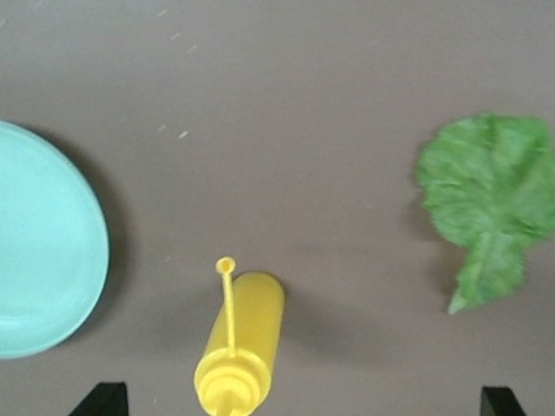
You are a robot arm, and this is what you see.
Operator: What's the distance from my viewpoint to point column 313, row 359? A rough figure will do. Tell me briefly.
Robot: Around 528 mm.
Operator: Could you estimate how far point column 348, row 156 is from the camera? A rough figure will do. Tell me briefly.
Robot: Roughly 479 mm.
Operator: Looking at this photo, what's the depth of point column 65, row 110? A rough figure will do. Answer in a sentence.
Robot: Its depth is about 502 mm.
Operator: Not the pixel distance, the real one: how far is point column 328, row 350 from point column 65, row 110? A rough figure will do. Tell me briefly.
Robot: Roughly 296 mm in a straight line.
